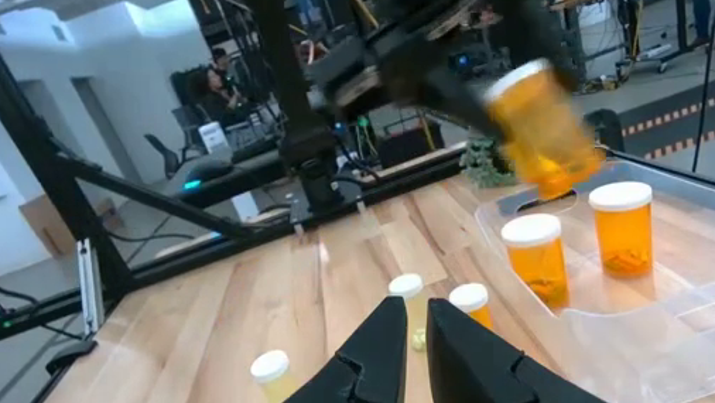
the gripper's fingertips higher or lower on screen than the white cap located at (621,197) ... lower
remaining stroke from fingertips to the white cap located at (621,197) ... 10.0 in
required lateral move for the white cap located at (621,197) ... right
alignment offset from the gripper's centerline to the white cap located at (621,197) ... right: 7.2 in, down: 1.7 in
